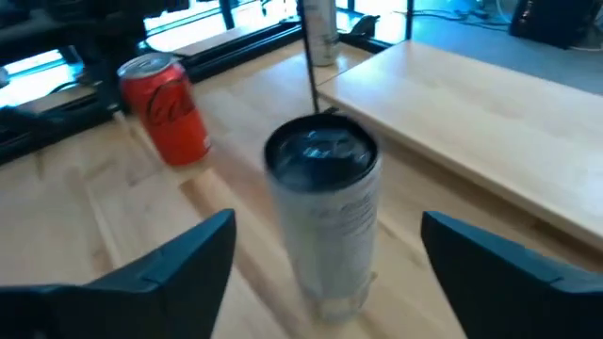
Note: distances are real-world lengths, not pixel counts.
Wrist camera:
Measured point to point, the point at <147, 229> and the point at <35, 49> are 70.1 cm apart.
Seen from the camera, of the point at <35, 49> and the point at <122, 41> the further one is the point at <35, 49>.
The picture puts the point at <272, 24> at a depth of 66.8 cm.
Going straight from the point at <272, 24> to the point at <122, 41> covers 32.5 cm.
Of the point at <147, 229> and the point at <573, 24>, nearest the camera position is the point at <147, 229>.
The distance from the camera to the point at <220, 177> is 36.3 cm.
